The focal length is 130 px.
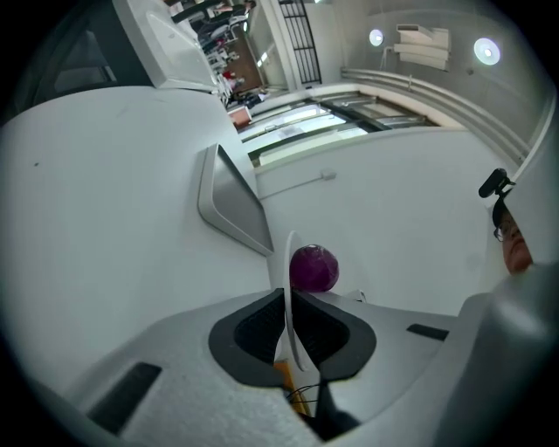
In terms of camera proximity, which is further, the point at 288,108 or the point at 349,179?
the point at 288,108

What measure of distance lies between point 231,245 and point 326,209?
62.0 centimetres

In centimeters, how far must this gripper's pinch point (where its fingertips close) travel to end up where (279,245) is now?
63.3

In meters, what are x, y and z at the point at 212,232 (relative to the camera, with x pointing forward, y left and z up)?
(0.266, 0.151, -0.021)

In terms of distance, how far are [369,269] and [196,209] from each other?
2.457 ft

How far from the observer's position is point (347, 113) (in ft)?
6.42

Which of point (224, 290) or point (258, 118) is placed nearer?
point (224, 290)

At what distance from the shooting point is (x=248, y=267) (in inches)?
15.33

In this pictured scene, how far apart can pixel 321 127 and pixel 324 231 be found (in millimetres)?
2207

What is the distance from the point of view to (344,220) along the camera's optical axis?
0.72 metres

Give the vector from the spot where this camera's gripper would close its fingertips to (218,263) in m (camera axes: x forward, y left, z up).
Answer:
(0.144, 0.141, -0.031)

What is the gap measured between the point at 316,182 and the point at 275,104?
398.8cm

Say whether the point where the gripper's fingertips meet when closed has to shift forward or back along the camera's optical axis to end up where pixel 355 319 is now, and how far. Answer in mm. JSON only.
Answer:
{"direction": "back", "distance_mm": 54}

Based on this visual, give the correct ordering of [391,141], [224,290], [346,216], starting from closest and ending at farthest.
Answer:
[224,290] < [346,216] < [391,141]

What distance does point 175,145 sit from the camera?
8.21 inches

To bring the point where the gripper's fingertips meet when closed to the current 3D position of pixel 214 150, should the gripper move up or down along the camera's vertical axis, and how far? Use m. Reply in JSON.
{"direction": "up", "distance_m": 0.252}

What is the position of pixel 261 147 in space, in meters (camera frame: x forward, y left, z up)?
(1.901, 0.329, 1.195)

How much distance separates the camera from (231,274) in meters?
0.29

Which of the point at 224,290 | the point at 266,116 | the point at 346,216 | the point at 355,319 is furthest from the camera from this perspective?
the point at 266,116

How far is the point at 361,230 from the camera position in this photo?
677 mm

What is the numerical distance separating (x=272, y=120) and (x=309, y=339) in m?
3.79

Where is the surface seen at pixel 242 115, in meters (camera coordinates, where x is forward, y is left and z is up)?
(2.717, 1.011, 2.706)

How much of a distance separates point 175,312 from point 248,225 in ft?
1.11

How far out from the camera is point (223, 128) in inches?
21.96

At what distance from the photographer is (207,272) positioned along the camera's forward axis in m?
0.21

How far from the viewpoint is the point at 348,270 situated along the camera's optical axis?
605 mm

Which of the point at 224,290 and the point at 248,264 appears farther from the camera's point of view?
the point at 248,264
